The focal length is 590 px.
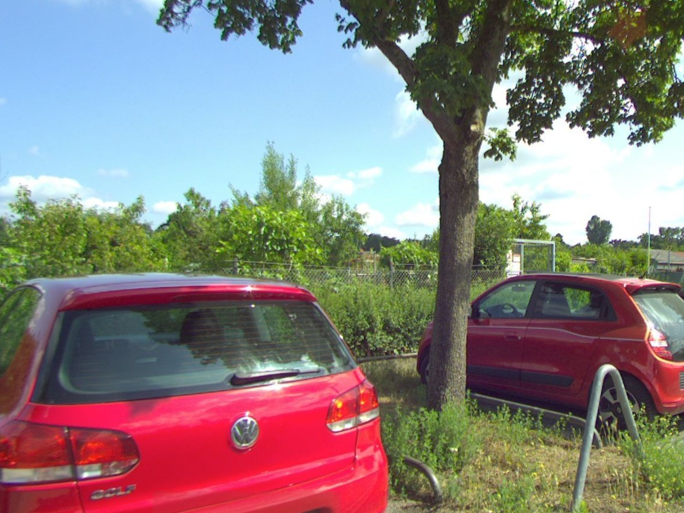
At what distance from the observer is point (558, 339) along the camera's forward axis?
231 inches

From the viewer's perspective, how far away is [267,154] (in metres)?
34.5

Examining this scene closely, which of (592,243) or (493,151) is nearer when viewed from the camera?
(493,151)

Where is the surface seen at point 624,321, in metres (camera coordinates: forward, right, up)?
(5.39, 2.73, -0.60)

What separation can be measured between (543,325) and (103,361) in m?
4.27

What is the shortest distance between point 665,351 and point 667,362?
0.13m

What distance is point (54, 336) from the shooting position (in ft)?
8.79

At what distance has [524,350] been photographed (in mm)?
6215

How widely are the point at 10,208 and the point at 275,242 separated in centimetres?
485

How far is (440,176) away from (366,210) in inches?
482

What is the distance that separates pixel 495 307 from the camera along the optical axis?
6799 mm

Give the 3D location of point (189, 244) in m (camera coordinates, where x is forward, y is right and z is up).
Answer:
(19.55, -4.78, 0.36)

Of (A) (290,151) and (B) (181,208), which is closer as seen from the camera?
(B) (181,208)

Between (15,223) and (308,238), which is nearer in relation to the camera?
(15,223)

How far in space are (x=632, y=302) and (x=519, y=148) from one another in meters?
1.88

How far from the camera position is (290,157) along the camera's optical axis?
1303 inches

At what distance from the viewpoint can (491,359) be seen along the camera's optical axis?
658cm

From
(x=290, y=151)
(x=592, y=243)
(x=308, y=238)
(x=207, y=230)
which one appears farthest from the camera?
(x=592, y=243)

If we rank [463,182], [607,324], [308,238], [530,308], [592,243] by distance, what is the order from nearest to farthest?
1. [463,182]
2. [607,324]
3. [530,308]
4. [308,238]
5. [592,243]

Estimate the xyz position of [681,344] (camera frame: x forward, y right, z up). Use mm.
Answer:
(5087, 3125, -778)

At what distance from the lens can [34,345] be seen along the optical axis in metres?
3.22

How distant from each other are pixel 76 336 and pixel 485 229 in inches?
489

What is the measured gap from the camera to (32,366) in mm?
3237
